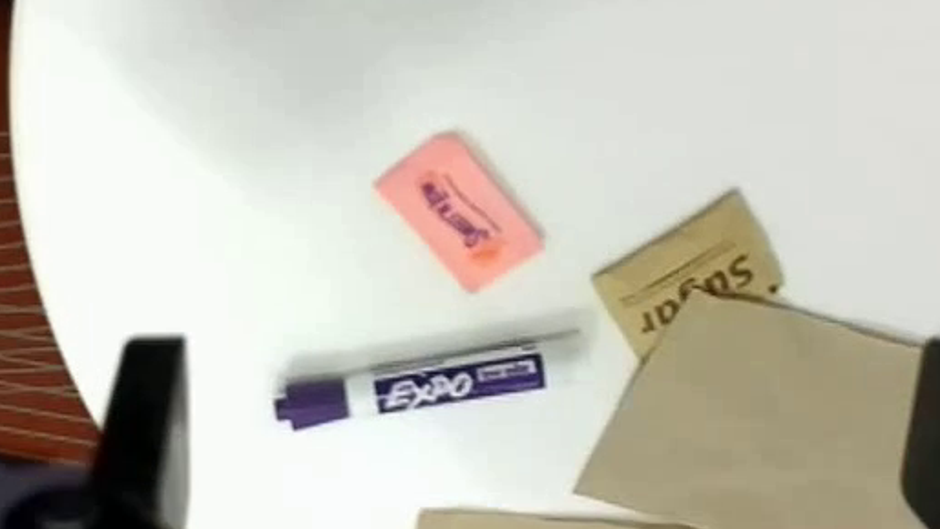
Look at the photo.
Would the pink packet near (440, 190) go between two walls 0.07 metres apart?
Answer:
yes
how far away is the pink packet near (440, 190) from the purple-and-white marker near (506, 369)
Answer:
0.079 metres
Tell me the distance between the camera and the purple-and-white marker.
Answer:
0.511 metres
